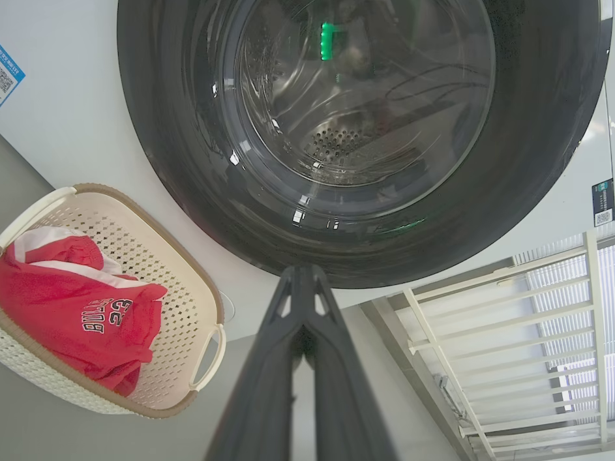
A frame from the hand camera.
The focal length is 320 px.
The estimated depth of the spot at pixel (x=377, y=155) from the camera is 42.8 centimetres.
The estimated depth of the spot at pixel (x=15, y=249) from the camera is 32.6 centimetres.
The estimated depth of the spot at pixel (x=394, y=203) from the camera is 43.0 centimetres.
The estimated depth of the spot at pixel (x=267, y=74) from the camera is 40.1 centimetres.
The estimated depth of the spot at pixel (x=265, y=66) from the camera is 39.5 centimetres.
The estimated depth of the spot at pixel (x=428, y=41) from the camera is 34.9 centimetres.
